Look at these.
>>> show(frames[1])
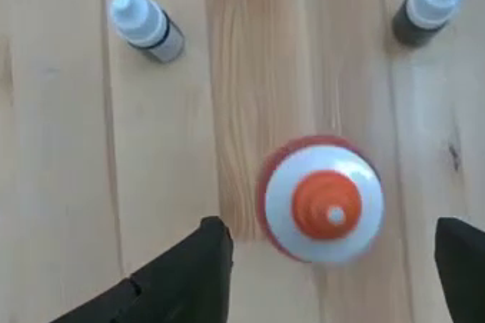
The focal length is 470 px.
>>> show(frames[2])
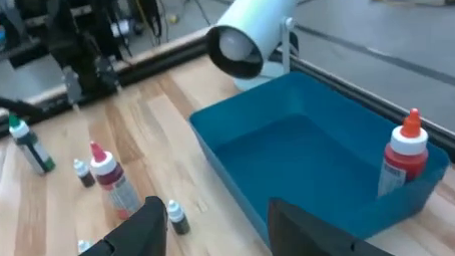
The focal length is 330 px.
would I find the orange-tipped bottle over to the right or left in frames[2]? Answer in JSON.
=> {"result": "right"}
